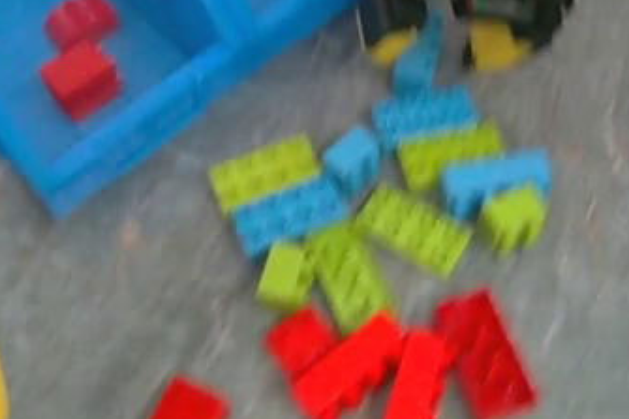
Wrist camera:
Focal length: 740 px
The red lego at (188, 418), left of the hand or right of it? Left
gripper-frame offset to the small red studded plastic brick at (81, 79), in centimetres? Left by 17.0 centimeters; down by 12.5 centimeters; forward by 36.7 centimeters
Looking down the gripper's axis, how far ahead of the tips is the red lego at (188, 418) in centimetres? 19.3 centimeters
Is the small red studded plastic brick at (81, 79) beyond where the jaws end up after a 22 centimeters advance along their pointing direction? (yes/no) Yes
